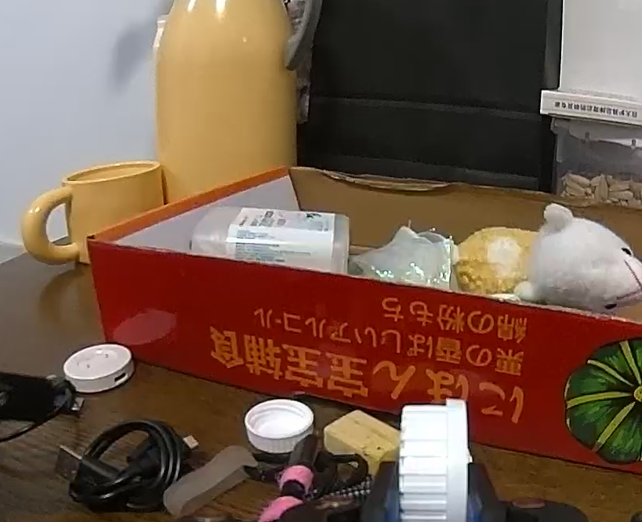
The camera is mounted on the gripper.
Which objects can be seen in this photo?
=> A box, a mug, a large yellow container, a clear bottle, a plush toy, white caps, a coiled black cable and a small tan block are in view.
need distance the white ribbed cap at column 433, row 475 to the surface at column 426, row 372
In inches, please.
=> 4.9 inches
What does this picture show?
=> It shows an open cardboard box holding a bottle and a stuffed toy, with a mug, caps, a cable and other small items around it.
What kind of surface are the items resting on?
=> A dark brown wooden tabletop
